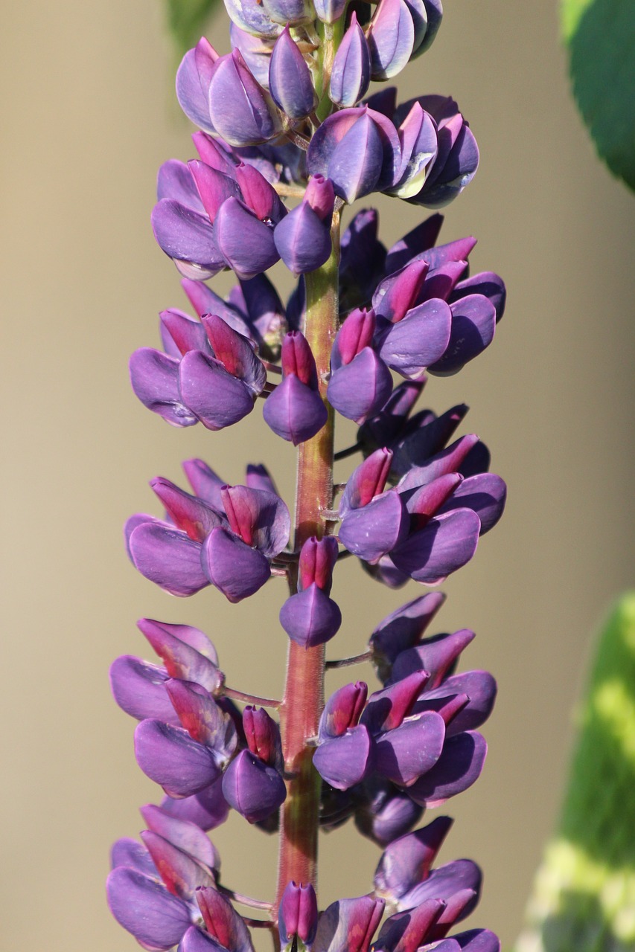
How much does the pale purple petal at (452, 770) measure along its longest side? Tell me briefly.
Estimated 0.6 in.
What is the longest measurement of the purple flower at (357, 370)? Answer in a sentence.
I'd say 0.7 in.
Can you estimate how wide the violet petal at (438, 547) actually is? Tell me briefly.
Roughly 0.3 in.
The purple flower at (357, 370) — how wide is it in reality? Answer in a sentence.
It measures about 0.3 in.
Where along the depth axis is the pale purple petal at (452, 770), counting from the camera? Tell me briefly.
Roughly 9.3 in from the viewpoint.
